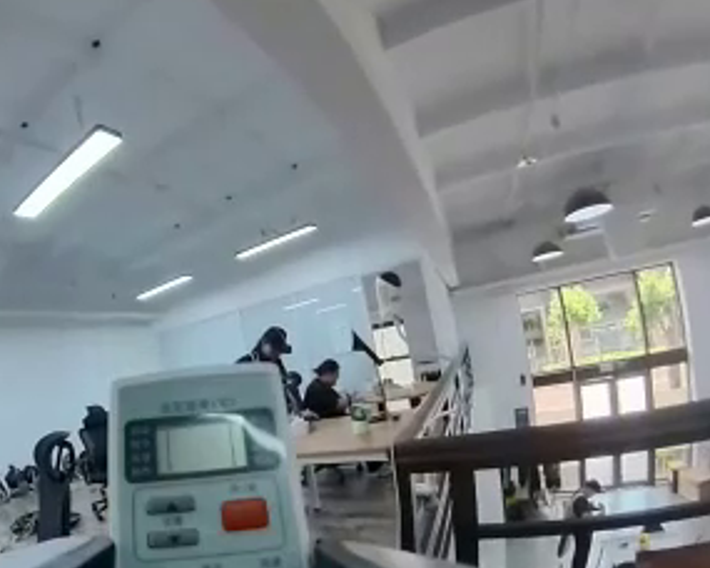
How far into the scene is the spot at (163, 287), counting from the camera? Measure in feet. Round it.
20

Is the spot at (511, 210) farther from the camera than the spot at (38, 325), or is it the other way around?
spot at (511, 210)

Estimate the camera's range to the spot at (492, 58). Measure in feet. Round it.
12

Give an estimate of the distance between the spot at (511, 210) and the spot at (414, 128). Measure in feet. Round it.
10

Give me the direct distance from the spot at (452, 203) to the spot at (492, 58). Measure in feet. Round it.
9

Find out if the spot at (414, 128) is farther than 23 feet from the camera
nope

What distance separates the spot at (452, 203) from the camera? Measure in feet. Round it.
21

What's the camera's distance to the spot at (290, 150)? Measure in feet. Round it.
15

